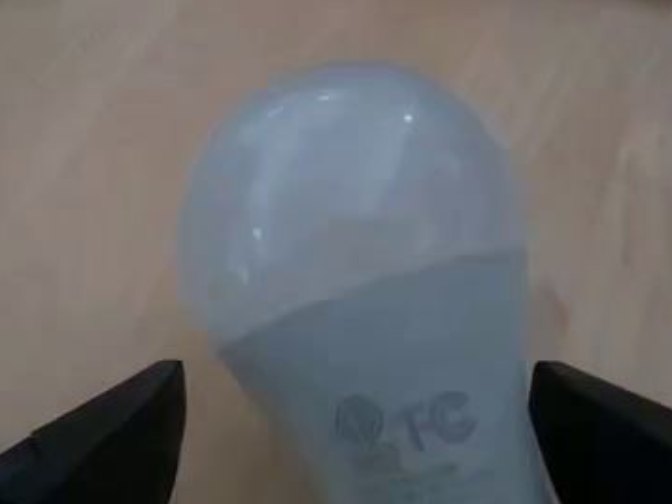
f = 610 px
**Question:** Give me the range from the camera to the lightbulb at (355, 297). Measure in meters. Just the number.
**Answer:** 0.099

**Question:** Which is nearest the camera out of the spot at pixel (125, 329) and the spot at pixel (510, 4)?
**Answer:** spot at pixel (125, 329)

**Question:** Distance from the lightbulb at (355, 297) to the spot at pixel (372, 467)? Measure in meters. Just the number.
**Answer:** 0.027

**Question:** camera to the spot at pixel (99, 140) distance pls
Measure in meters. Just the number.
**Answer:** 0.178

